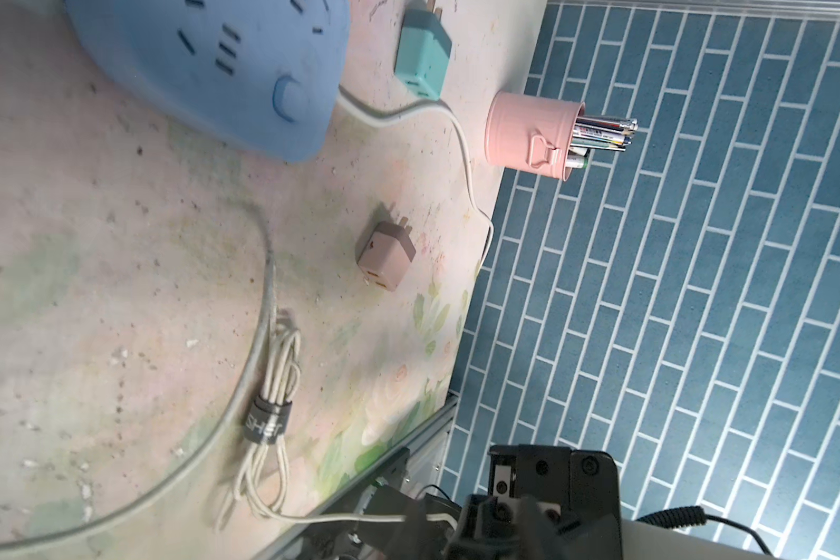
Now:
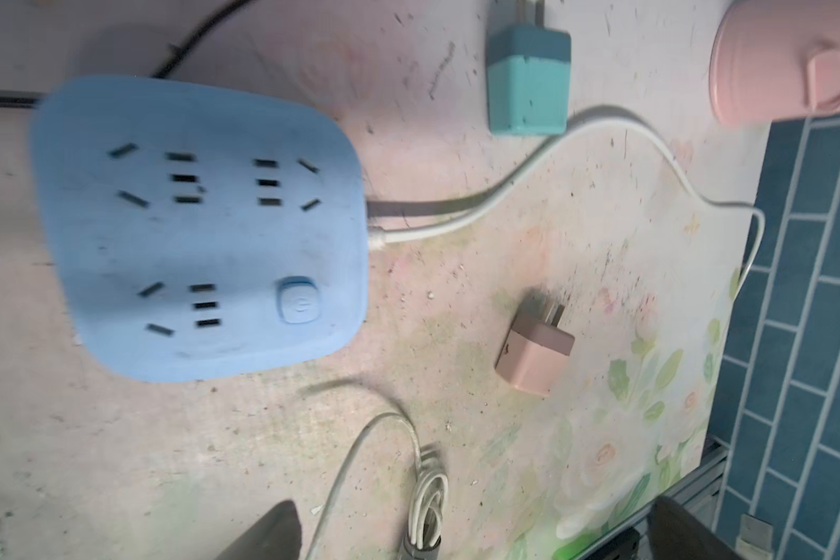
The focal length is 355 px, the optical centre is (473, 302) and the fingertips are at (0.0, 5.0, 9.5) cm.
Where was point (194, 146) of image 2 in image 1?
out of view
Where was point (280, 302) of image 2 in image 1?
[280, 91]
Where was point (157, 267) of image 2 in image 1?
out of view
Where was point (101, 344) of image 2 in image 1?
[133, 16]
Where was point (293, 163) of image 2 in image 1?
out of view
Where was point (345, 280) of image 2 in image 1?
[320, 107]
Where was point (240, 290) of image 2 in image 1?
[256, 58]
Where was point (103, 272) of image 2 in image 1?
out of view
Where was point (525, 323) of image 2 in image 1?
[386, 229]
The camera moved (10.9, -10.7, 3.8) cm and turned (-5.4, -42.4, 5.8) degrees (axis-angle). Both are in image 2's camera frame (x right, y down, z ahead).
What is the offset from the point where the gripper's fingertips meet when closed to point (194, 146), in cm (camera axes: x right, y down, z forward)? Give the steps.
In image 1: out of view, so can't triangulate
Depth by eye ≈ 11.7 cm
Right of the camera ≈ -9.2 cm
Down from the camera ≈ -4.8 cm
Offset = (right, down, depth) − fingertips = (-9.2, -4.8, 11.7) − (0.0, 5.0, 9.5) = (-9.2, -9.8, 2.2) cm
Is that point where the fingertips would close? no
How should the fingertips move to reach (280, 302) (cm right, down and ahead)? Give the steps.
In image 1: (280, 91)
Lens distortion: small
Without the rotation = (280, 91) rotated by (5.4, 42.4, -5.8) degrees = (537, 78)
Disparity in x = 537 − 280 = 257 px
Pixels from centre = 537 − 473 = 64 px
Depth = (focal length × move right − pixels from centre × move ahead) ÷ disparity = (355 × 10.9 − 64 × 3.8) ÷ 257 = (3869.5 − 243.2) ÷ 257 = 3626.3 ÷ 257 = 14.1 cm
Right of the camera = (x − centre x) × depth ÷ focal length = (280 − 473) × 14.1 ÷ 355 = -7.7 cm
Down from the camera = (y − centre y) × depth ÷ focal length = (302 − 302) × 14.1 ÷ 355 = 0.0 cm
Offset = (right, down, depth) − fingertips = (-7.7, 0.0, 14.1) − (0.0, 5.0, 9.5) = (-7.7, -5.0, 4.6) cm
Is that point where the fingertips would close? no
